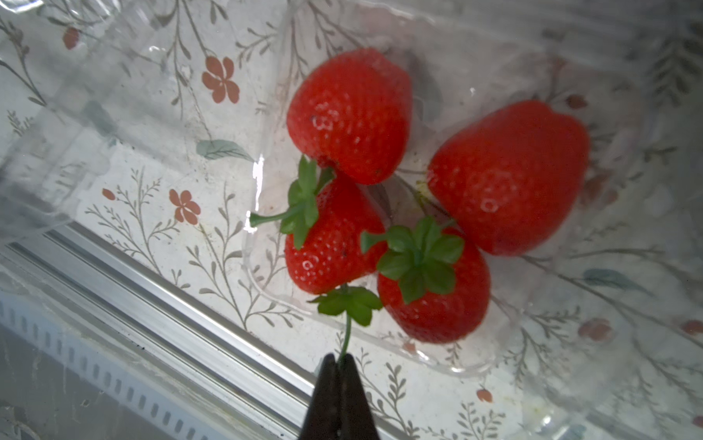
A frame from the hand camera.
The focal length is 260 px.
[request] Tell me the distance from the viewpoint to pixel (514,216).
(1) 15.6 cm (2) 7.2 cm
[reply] 2
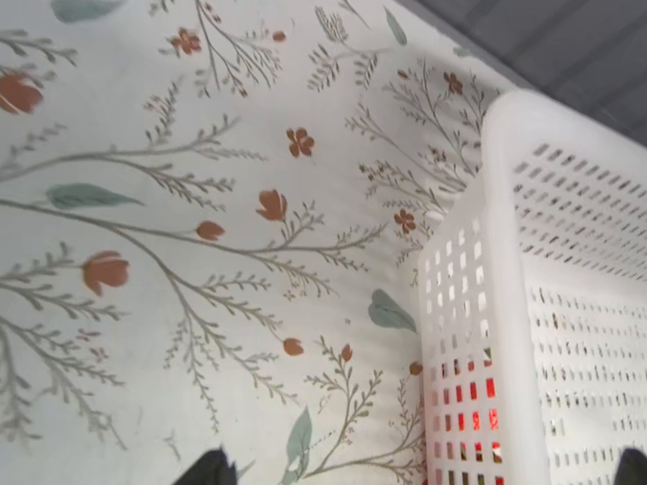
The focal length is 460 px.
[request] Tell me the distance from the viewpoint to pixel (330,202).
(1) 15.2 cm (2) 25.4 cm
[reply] 2
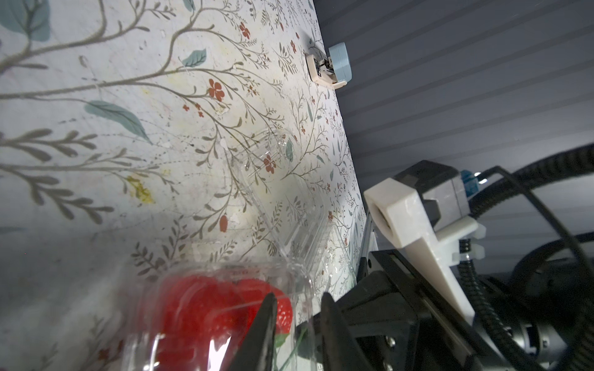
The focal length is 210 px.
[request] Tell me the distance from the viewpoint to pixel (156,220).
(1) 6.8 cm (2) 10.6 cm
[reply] 2
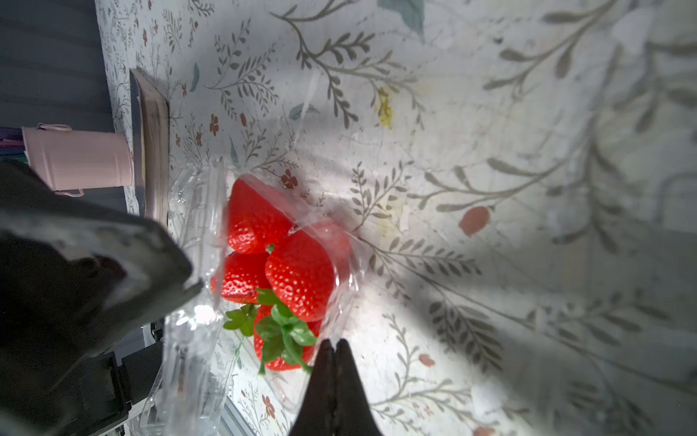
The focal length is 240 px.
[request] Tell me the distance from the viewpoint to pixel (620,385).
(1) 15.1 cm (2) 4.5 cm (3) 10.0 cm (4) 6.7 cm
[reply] 4
